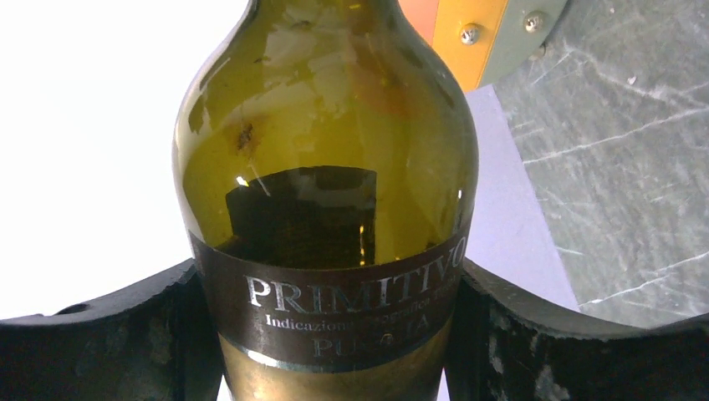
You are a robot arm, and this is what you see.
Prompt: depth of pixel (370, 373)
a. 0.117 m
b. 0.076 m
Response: b

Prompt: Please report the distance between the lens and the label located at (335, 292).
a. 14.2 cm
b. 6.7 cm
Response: b

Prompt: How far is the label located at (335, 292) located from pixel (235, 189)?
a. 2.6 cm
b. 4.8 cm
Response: a

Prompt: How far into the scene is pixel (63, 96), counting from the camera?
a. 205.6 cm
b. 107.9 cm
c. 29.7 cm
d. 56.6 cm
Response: d

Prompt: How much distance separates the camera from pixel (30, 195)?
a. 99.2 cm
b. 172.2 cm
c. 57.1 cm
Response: c

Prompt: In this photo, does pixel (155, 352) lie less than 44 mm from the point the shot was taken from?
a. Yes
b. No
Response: b

